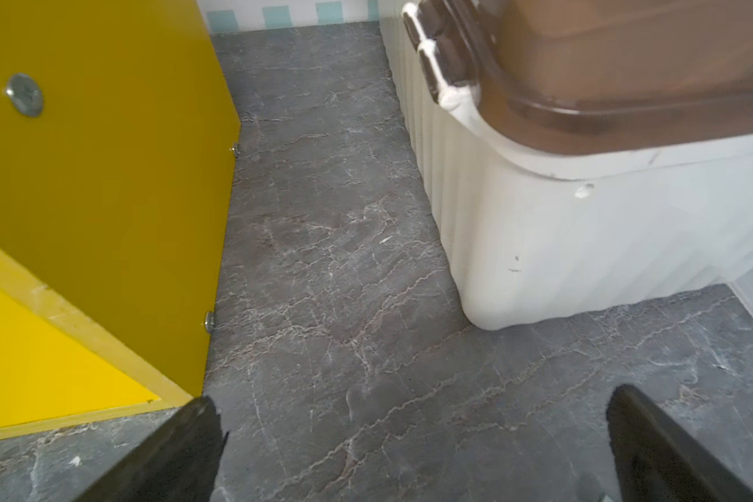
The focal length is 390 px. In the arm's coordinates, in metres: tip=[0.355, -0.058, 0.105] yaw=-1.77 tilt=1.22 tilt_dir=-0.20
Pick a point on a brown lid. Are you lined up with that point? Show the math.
Brown lid: at (598, 125)
Going straight down, the gripper lands at: (404, 498)
Error right in the picture: about 0.048 m
Error up in the picture: about 0.055 m
Picture right, in the arm's axes = (cos(yaw), sin(yaw)) = (cos(-1.77), sin(-1.77)) = (-0.198, -0.980)
Picture up, in the arm's axes = (-sin(yaw), cos(yaw)) = (0.980, -0.198)
Move = error right * picture right + error up * picture up = 0.048 * (-0.198, -0.980) + 0.055 * (0.980, -0.198) = (0.044, -0.058) m
New position = tip + move = (0.355, -0.058) + (0.044, -0.058) = (0.399, -0.116) m
Distance to move = sqrt(0.044^2 + (-0.058)^2) = 0.073 m
Lined up (within 0.02 m)? 0.073 >= 0.02, so no
